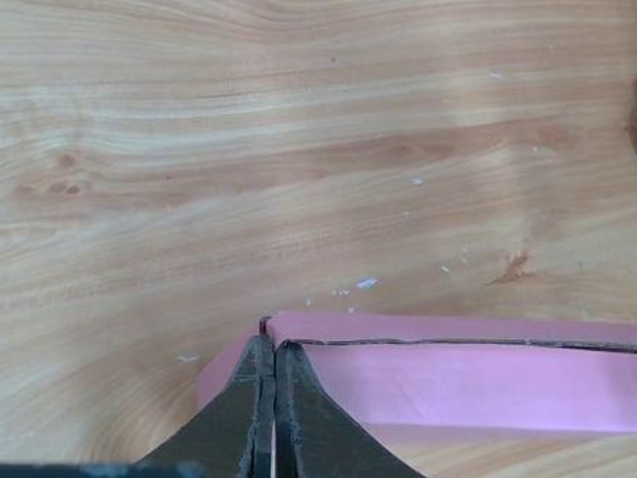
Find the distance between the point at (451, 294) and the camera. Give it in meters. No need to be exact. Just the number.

0.27

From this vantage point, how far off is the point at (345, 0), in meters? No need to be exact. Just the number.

0.29

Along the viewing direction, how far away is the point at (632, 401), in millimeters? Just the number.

179

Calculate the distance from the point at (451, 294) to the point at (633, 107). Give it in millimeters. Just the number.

158

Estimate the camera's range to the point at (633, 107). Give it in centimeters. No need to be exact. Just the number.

34

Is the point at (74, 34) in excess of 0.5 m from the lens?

No

